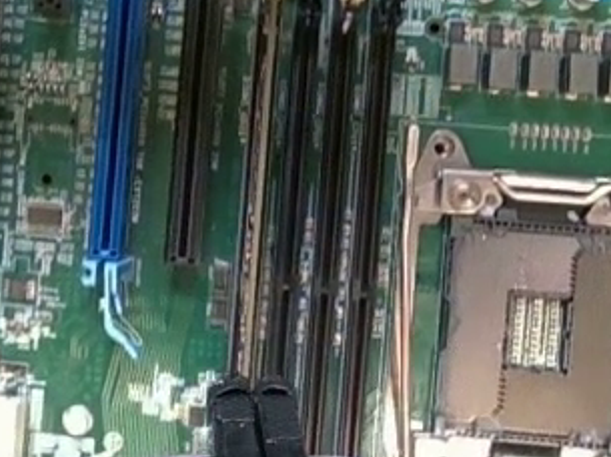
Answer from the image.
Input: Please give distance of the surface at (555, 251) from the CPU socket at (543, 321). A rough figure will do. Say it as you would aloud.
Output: two centimetres
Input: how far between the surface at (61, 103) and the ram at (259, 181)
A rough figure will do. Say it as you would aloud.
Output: six centimetres
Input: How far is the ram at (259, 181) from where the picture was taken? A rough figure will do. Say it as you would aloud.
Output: twenty-one centimetres
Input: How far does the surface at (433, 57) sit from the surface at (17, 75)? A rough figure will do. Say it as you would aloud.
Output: eleven centimetres
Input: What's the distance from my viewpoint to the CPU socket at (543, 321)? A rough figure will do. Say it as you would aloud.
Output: twenty-two centimetres
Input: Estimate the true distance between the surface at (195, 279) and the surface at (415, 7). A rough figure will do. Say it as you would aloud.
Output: ten centimetres
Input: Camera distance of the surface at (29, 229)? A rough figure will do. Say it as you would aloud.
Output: twenty-one centimetres
